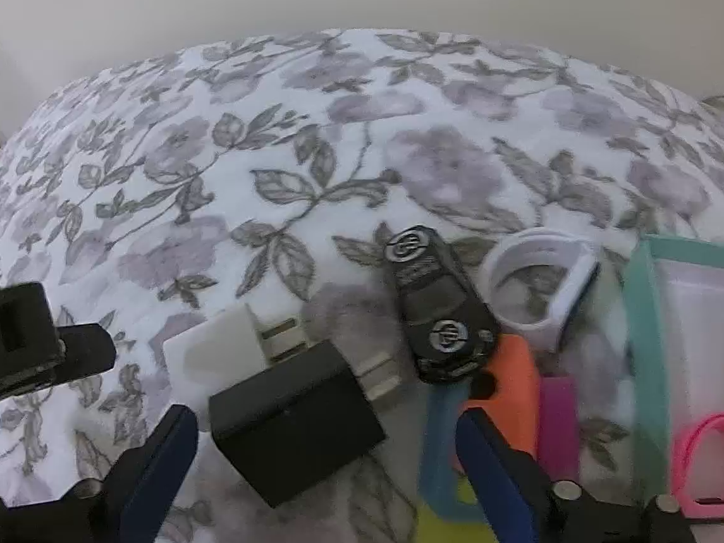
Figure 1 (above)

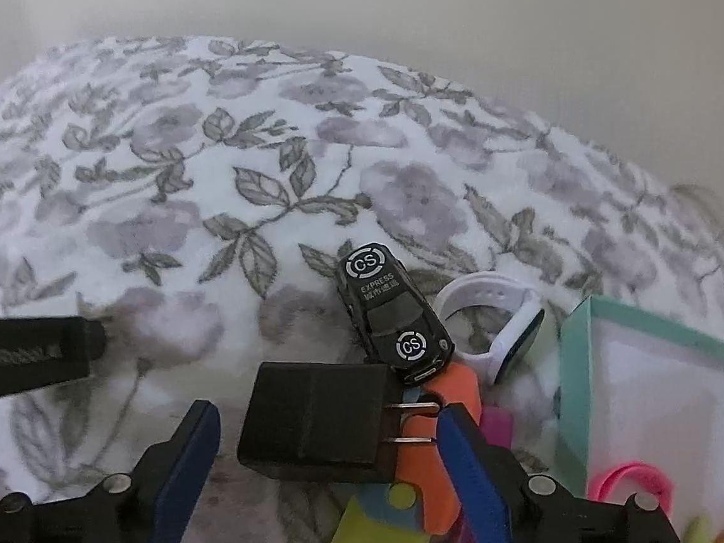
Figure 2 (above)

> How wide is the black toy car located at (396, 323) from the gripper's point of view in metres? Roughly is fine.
approx. 0.03 m
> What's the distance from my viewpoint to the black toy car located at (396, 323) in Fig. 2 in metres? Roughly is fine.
approx. 0.15 m
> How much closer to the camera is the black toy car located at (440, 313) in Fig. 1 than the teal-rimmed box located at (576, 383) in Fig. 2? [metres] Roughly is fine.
0.02 m
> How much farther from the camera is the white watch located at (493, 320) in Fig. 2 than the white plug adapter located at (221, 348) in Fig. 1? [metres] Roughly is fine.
0.04 m
